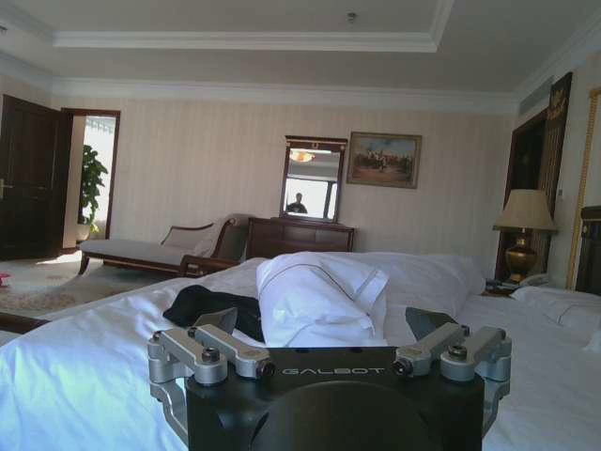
Input: Verify: width of the painting > 2 meters?
Output: No.
Input: depth of the chaise longue
Output: 3.89 meters.
